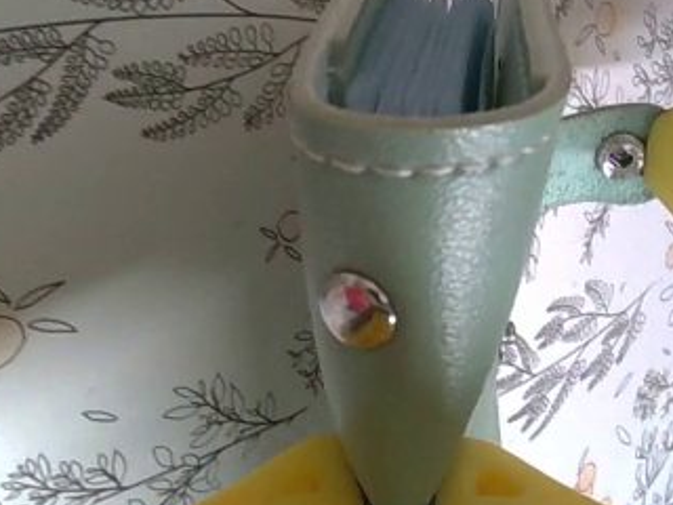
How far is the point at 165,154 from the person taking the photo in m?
0.125

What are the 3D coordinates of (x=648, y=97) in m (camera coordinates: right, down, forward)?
(0.088, -0.044, 0.224)

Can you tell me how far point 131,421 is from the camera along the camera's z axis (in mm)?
132

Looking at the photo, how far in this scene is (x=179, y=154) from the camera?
0.127 m

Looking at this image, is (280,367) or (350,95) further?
(280,367)

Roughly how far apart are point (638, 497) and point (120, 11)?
23.7 cm

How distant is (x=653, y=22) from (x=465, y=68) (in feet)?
0.504

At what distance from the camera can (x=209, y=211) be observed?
0.435 ft

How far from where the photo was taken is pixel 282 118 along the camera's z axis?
13.8cm

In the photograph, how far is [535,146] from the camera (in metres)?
0.062

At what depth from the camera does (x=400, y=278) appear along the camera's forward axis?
0.206ft

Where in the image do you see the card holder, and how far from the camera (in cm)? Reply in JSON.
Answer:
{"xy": [417, 251], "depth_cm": 6.1}

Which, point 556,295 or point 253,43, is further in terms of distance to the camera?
point 556,295

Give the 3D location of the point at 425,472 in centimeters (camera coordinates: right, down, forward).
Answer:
(0.8, 1.9, 7.4)

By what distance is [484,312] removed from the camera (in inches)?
2.61

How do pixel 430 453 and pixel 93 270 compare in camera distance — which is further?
pixel 93 270

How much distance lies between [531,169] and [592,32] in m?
0.151

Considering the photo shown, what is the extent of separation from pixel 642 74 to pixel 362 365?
18.2 centimetres
